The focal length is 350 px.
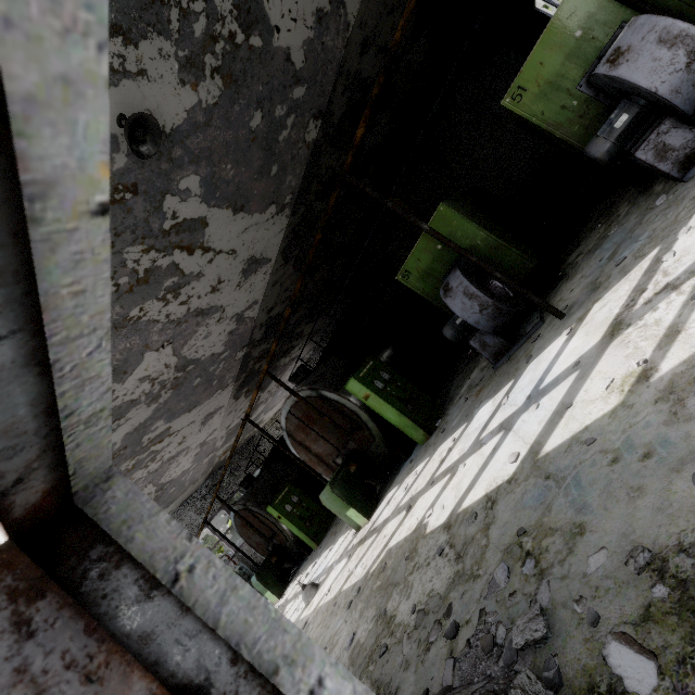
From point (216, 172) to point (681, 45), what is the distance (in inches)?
286

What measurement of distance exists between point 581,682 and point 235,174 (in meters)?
8.71

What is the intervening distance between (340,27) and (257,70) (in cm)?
259

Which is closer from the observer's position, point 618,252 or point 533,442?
point 533,442

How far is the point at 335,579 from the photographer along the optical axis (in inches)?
311

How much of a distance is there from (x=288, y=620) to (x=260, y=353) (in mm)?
15660

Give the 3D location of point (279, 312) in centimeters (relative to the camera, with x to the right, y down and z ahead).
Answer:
(-289, -150, 1478)

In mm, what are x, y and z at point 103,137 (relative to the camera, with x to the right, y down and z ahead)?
(-252, -217, 359)

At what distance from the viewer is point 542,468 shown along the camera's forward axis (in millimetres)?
3480

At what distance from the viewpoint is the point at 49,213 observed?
0.36m

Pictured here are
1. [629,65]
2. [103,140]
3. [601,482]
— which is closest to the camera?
[103,140]

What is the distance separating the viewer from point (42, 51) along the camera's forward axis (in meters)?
0.28

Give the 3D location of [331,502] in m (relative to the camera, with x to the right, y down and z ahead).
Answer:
(-0.40, 3.97, 8.91)

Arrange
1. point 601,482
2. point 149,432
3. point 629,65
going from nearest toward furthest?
point 601,482, point 629,65, point 149,432

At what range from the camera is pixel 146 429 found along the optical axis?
11.1 metres

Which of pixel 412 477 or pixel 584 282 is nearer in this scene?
pixel 584 282

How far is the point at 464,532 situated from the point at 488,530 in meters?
0.49

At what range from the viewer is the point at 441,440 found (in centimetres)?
747

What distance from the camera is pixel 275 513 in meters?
13.6

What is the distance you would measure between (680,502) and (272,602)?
15.5 metres

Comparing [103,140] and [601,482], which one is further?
[601,482]

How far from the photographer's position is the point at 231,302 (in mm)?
10797

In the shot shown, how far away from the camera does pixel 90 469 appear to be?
725mm
